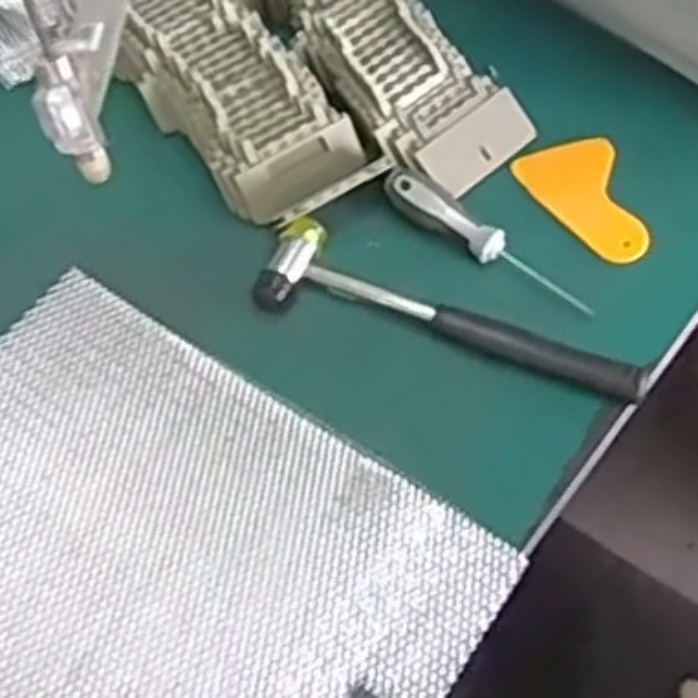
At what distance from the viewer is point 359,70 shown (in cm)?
70.8

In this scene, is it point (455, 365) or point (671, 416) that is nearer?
point (455, 365)

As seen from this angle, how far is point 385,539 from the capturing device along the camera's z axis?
0.600 m

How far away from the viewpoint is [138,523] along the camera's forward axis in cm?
62.8

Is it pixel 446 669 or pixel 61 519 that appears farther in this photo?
pixel 61 519

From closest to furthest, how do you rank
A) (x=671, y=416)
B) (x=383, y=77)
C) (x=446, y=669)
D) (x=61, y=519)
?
(x=446, y=669) < (x=61, y=519) < (x=383, y=77) < (x=671, y=416)

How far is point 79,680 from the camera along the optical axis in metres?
0.590

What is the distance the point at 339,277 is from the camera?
2.201 feet

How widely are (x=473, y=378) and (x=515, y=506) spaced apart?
0.273ft

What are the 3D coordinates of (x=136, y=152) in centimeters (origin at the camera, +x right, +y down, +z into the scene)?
(-14.4, -13.5, 74.2)

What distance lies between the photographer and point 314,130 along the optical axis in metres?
0.690

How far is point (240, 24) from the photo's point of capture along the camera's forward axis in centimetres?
73.4

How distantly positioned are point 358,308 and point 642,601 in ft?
0.943

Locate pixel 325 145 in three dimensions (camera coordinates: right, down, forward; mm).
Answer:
(-15, -134, 698)

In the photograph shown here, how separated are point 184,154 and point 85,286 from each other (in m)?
0.121

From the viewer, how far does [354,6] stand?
0.729 meters

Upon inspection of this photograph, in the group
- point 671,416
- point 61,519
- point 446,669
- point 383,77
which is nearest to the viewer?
point 446,669

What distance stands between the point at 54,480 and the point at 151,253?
18.1cm

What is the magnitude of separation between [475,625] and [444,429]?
0.455 feet

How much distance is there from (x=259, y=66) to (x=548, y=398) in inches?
11.58

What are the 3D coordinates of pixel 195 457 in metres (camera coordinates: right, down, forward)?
(-0.086, 0.060, 0.640)

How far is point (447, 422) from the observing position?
670mm

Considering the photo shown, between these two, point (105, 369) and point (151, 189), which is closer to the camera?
point (105, 369)
